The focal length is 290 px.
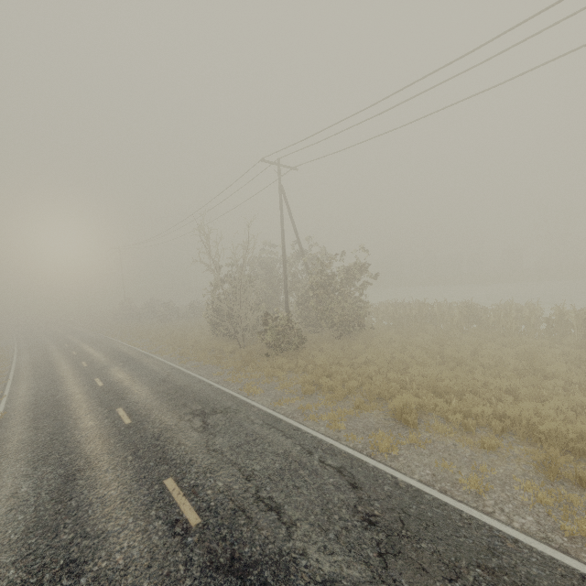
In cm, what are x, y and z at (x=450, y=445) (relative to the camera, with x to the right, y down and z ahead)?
(391, 378, 726)

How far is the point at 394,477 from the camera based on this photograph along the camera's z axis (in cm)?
617

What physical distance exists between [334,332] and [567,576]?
1545cm

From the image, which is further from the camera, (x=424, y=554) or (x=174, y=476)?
(x=174, y=476)

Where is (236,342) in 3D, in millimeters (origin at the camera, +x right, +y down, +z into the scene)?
(-3976, 3523, 20688)

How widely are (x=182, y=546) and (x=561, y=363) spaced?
46.2ft

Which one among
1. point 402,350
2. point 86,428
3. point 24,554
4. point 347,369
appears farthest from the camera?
point 402,350

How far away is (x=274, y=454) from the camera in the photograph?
7.31m

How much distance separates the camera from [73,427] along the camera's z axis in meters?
10.1

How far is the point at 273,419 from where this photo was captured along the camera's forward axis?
9.20 metres

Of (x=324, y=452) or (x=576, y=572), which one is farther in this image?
(x=324, y=452)

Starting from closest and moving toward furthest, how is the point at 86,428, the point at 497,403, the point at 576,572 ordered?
the point at 576,572 → the point at 497,403 → the point at 86,428

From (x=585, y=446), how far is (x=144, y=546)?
906 cm

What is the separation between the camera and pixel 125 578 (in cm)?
455

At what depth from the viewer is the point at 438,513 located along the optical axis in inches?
203

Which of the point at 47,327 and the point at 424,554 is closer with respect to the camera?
the point at 424,554

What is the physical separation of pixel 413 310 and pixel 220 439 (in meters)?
16.2

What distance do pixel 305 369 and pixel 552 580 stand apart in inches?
419

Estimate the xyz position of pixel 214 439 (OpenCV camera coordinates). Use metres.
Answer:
(-2.20, 4.14, 8.25)

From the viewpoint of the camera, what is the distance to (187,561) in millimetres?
4691
